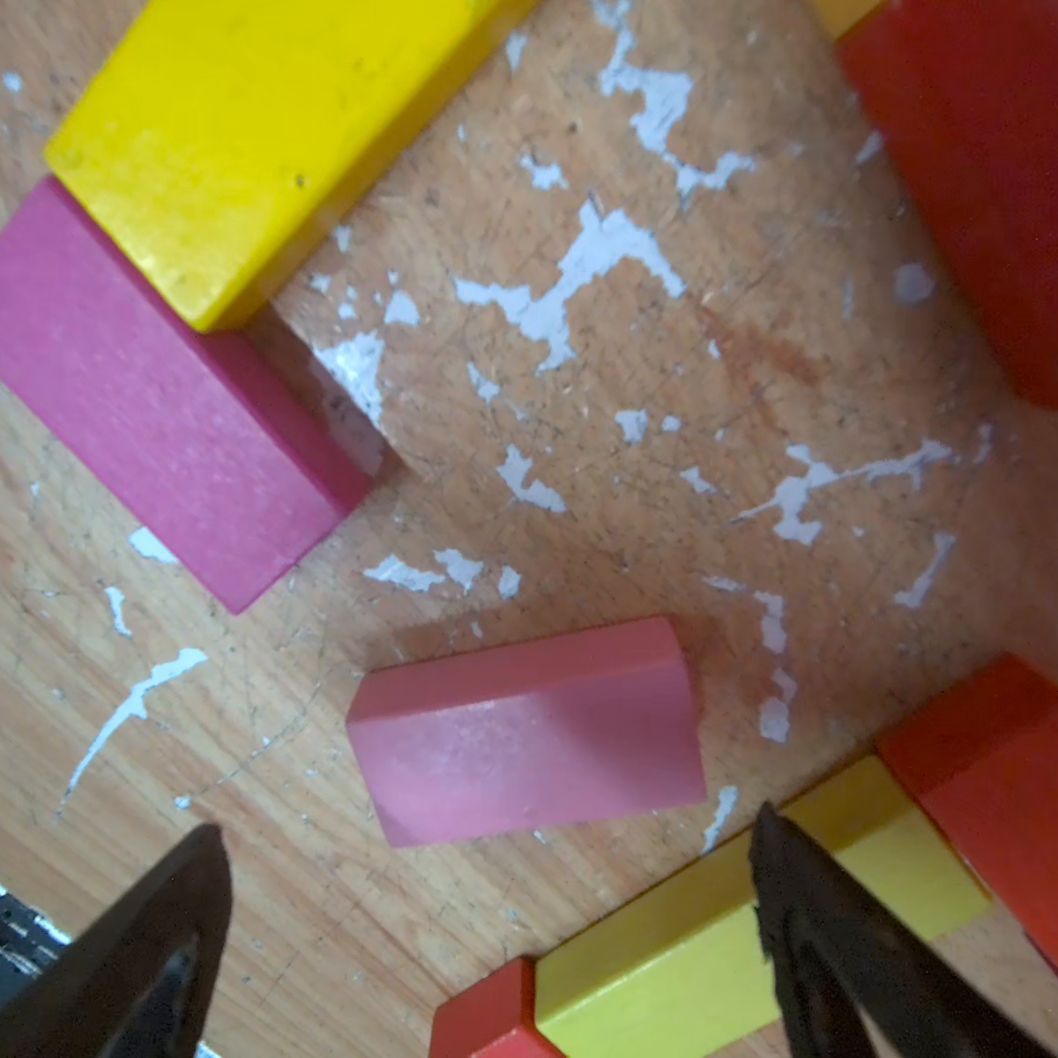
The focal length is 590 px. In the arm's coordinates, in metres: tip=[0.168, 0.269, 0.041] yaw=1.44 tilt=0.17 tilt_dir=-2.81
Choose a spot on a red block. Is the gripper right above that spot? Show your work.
Red block: pixel (483, 1023)
Where the gripper would land: (502, 788)
Gap right in the picture: about -0.004 m
Gap up in the picture: about -0.066 m
Picture right, in the arm's axes = (cos(yaw), sin(yaw)) = (cos(1.44), sin(1.44)) = (0.130, 0.991)
Picture up, in the arm's axes = (-sin(yaw), cos(yaw)) = (-0.991, 0.130)
Move = gap right * picture right + gap up * picture up = -0.004 * (0.130, 0.991) + (-0.066) * (-0.991, 0.130) = (0.065, -0.013) m
New position = tip + move = (0.168, 0.269) + (0.065, -0.013) = (0.233, 0.256) m
Distance to move = sqrt(0.065^2 + (-0.013)^2) = 0.066 m
Lined up (within 0.02 m)? 0.066 >= 0.02, so no
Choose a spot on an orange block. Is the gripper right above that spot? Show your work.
Orange block: pixel (1000, 758)
Where the gripper would land: (502, 788)
Gap right in the picture: about 0.083 m
Gap up in the picture: about 0.012 m
Picture right, in the arm's axes = (cos(yaw), sin(yaw)) = (cos(1.44), sin(1.44)) = (0.130, 0.991)
Picture up, in the arm's axes = (-sin(yaw), cos(yaw)) = (-0.991, 0.130)
Move = gap right * picture right + gap up * picture up = 0.083 * (0.130, 0.991) + 0.012 * (-0.991, 0.130) = (-0.001, 0.084) m
New position = tip + move = (0.168, 0.269) + (-0.001, 0.084) = (0.167, 0.353) m
Distance to move = sqrt((-0.001)^2 + 0.084^2) = 0.084 m
Lined up (within 0.02 m)? 0.084 >= 0.02, so no
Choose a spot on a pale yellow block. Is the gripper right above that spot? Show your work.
Pale yellow block: pixel (254, 108)
Where the gripper would land: (502, 788)
Gap right in the picture: about -0.033 m
Gap up in the picture: about 0.101 m
Picture right, in the arm's axes = (cos(yaw), sin(yaw)) = (cos(1.44), sin(1.44)) = (0.130, 0.991)
Picture up, in the arm's axes = (-sin(yaw), cos(yaw)) = (-0.991, 0.130)
Move = gap right * picture right + gap up * picture up = -0.033 * (0.130, 0.991) + 0.101 * (-0.991, 0.130) = (-0.104, -0.020) m
New position = tip + move = (0.168, 0.269) + (-0.104, -0.020) = (0.064, 0.249) m
Distance to move = sqrt((-0.104)^2 + (-0.020)^2) = 0.106 m
Lined up (within 0.02 m)? 0.106 >= 0.02, so no
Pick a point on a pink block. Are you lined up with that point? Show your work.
Pink block: pixel (177, 416)
Where the gripper would land: (502, 788)
Gap right in the picture: about -0.051 m
Gap up in the picture: about 0.063 m
Picture right, in the arm's axes = (cos(yaw), sin(yaw)) = (cos(1.44), sin(1.44)) = (0.130, 0.991)
Picture up, in the arm's axes = (-sin(yaw), cos(yaw)) = (-0.991, 0.130)
Move = gap right * picture right + gap up * picture up = -0.051 * (0.130, 0.991) + 0.063 * (-0.991, 0.130) = (-0.069, -0.042) m
New position = tip + move = (0.168, 0.269) + (-0.069, -0.042) = (0.099, 0.227) m
Distance to move = sqrt((-0.069)^2 + (-0.042)^2) = 0.081 m
Lined up (within 0.02 m)? 0.081 >= 0.02, so no
